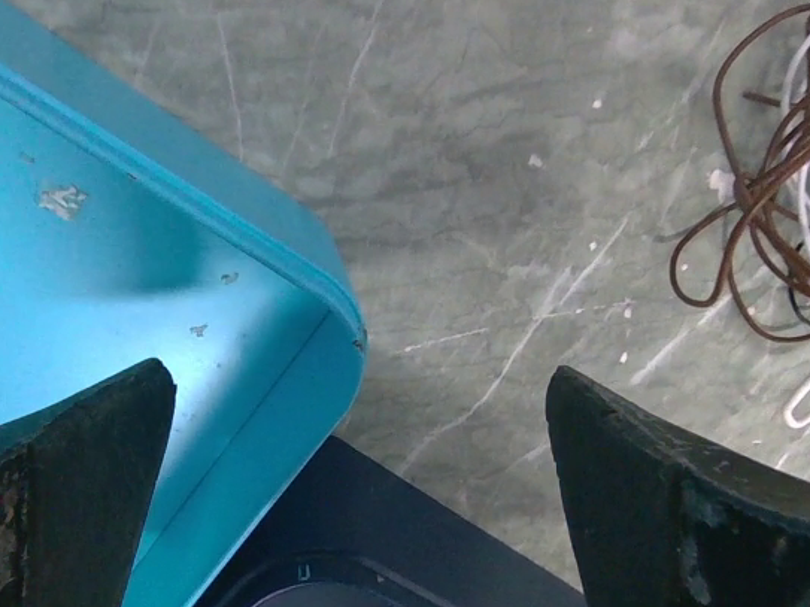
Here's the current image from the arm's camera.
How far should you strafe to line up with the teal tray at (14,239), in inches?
left by 3.5 inches
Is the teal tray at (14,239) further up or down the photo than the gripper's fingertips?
up
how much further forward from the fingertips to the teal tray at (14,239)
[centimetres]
3.4 centimetres
